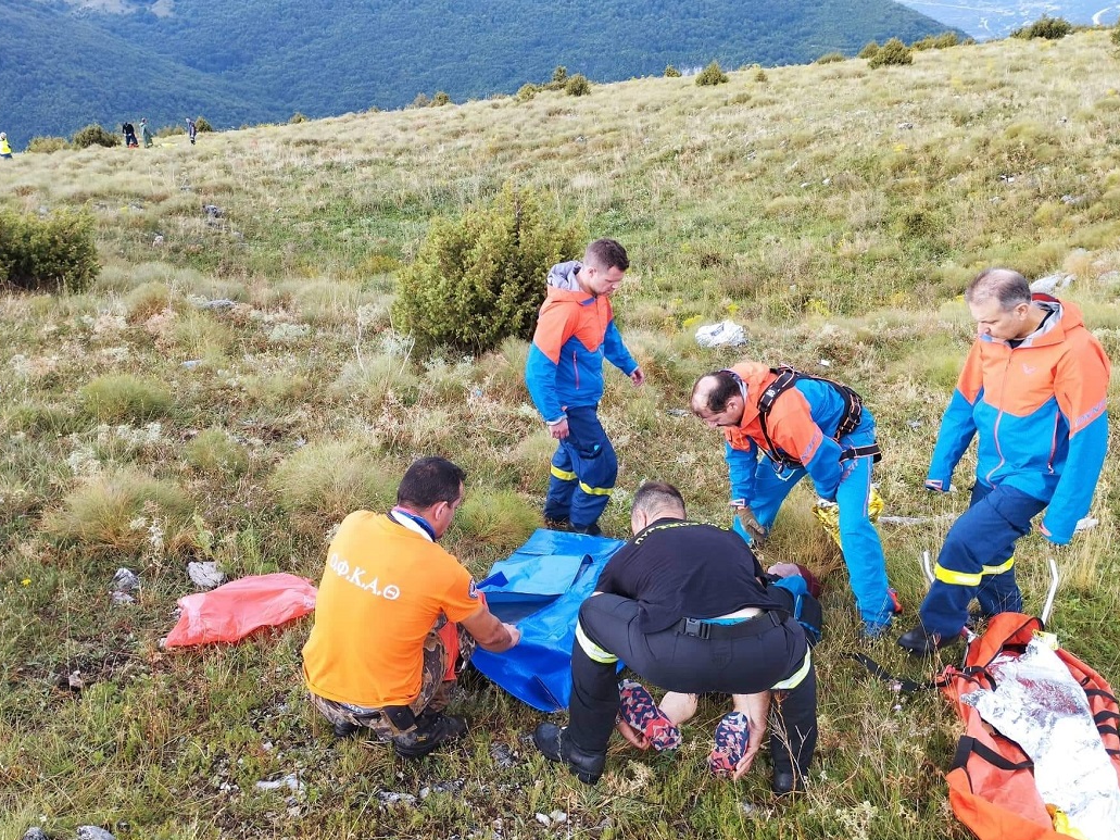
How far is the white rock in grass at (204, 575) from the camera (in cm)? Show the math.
Endpoints: (188, 574), (225, 575)
Physical size: about 21.6 cm
Size in the image = sqrt((225 - 188)^2 + (575 - 574)^2) = 37 px
Focal length: about 700 px
Distance from the camera = focal length * physical size / size in the image = 700 * 21.6 / 37 = 408.6 cm
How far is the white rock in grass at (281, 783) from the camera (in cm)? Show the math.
Endpoints: (255, 784), (301, 784)
Physical size: about 18.6 cm
Size in the image = 301 - 255 = 46 px
Distance from the camera = focal length * physical size / size in the image = 700 * 18.6 / 46 = 283.0 cm
